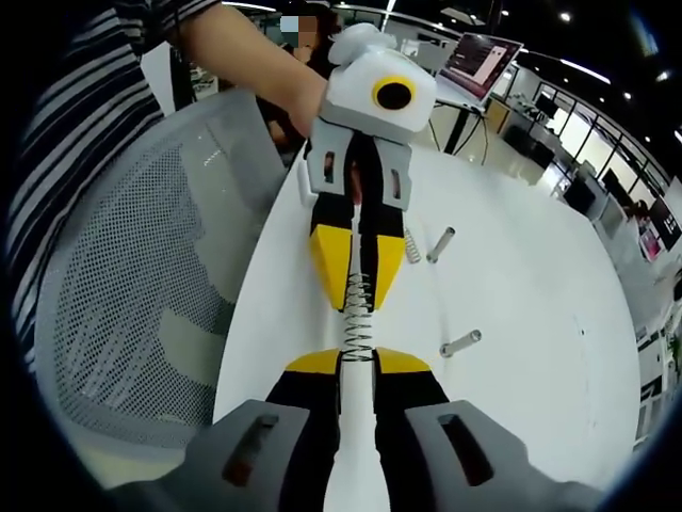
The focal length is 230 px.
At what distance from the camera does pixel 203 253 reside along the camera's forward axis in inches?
8.92

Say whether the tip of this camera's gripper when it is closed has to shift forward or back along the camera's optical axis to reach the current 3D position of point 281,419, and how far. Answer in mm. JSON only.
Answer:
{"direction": "back", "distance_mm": 77}

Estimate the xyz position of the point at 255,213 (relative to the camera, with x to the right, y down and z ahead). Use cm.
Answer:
(-13.7, -5.6, 30.2)

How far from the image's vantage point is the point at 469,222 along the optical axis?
0.357 m

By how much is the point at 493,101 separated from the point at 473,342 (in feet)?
17.405

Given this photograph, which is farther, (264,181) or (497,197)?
(497,197)

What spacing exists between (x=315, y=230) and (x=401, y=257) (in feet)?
0.185

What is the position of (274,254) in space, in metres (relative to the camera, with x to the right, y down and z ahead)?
(-0.090, 0.002, 0.259)

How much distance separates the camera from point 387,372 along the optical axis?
0.080 meters

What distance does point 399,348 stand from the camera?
0.212 metres

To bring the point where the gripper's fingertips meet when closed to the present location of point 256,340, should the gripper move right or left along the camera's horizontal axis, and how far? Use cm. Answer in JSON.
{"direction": "left", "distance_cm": 9.5}

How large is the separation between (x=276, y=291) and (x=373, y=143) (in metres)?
0.174

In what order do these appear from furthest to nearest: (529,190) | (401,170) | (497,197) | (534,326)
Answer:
(529,190), (497,197), (534,326), (401,170)

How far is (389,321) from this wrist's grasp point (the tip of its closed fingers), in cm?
11.1

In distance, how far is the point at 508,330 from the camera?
0.777 feet

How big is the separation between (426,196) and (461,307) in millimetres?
212

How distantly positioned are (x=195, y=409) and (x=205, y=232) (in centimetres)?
20.6

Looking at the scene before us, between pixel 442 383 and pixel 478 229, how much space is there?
27.0 centimetres

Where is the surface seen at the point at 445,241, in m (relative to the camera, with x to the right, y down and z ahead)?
(0.114, -0.014, 0.252)

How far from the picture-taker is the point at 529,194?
508 mm

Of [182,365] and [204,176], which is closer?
[182,365]

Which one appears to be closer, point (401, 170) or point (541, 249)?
point (401, 170)

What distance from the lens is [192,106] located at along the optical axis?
17.2 centimetres

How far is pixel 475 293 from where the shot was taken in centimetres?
26.6

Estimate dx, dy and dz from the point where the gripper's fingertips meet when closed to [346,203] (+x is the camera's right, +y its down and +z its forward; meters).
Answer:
(-0.006, -0.092, 0.010)

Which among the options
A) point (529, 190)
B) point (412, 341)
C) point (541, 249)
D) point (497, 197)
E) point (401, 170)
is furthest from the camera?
point (529, 190)

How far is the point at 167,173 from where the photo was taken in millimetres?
172
